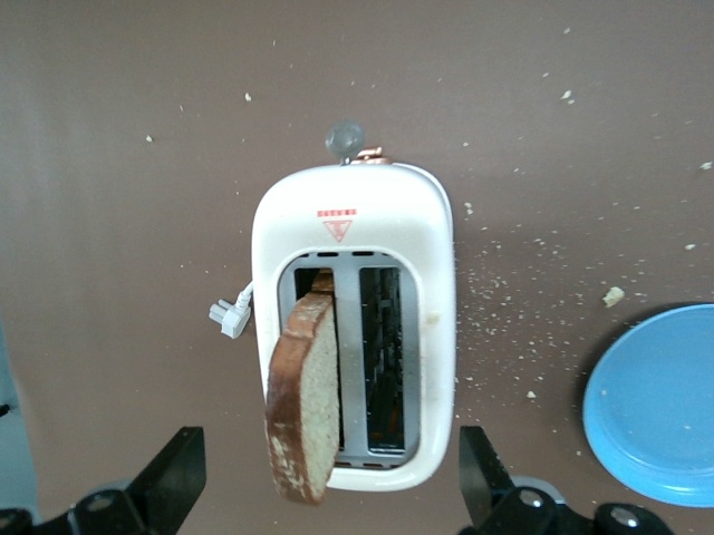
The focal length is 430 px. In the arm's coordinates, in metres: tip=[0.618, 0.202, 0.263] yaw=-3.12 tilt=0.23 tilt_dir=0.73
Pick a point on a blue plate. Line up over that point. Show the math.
Blue plate: at (658, 402)
Going straight down, the gripper lands at: (378, 322)
Offset right in the picture ~ 0.246 m
Offset up in the picture ~ -0.123 m
Picture right, in the arm's axes = (cos(yaw), sin(yaw)) = (cos(-3.12), sin(-3.12)) = (-1.000, -0.022)
Picture up, in the arm's axes = (-sin(yaw), cos(yaw)) = (0.022, -1.000)
Move = offset right * picture right + offset up * picture up = 0.246 * (-1.000, -0.022) + (-0.123) * (0.022, -1.000) = (-0.249, 0.118) m
Target = tip + move = (0.618, 0.202) + (-0.249, 0.118) = (0.369, 0.320) m
Distance to move = sqrt((-0.249)**2 + 0.118**2) = 0.276 m
Lined up before moving (within 0.02 m)? 0.276 >= 0.02, so no
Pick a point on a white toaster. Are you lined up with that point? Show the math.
White toaster: at (348, 205)
Going straight down, the gripper lands at: (378, 322)
Offset right in the picture ~ -0.014 m
Offset up in the picture ~ 0.077 m
Picture right, in the arm's axes = (cos(yaw), sin(yaw)) = (cos(-3.12), sin(-3.12)) = (-1.000, -0.022)
Picture up, in the arm's axes = (-sin(yaw), cos(yaw)) = (0.022, -1.000)
Move = offset right * picture right + offset up * picture up = -0.014 * (-1.000, -0.022) + 0.077 * (0.022, -1.000) = (0.016, -0.077) m
Target = tip + move = (0.618, 0.202) + (0.016, -0.077) = (0.634, 0.125) m
Distance to move = sqrt(0.016**2 + (-0.077)**2) = 0.079 m
Lined up (within 0.02 m)? 0.079 >= 0.02, so no
